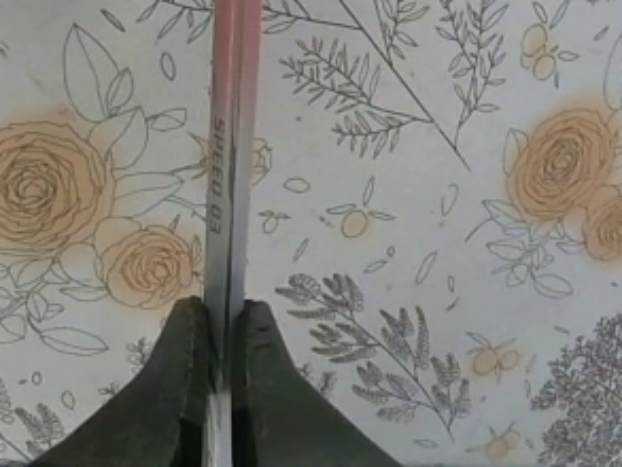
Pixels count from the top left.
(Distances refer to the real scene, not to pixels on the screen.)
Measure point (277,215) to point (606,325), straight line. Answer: 157 mm
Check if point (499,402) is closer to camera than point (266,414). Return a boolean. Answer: False
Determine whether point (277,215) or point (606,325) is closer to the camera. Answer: Point (277,215)
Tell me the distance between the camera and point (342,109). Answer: 239 mm
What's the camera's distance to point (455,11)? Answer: 241 mm
